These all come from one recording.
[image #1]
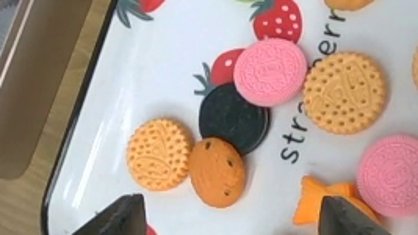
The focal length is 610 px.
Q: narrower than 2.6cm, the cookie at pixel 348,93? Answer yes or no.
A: No
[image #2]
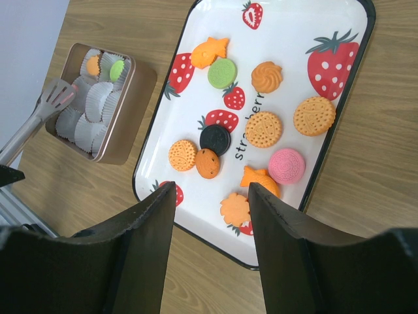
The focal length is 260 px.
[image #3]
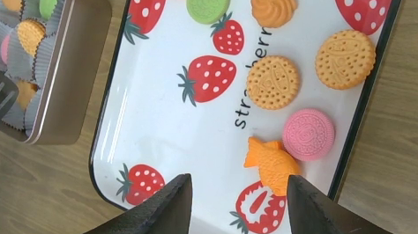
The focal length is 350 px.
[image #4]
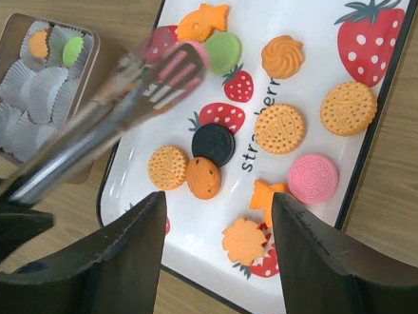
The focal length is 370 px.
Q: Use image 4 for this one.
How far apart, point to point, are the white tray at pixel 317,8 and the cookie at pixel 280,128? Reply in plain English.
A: Close to 12.1cm.
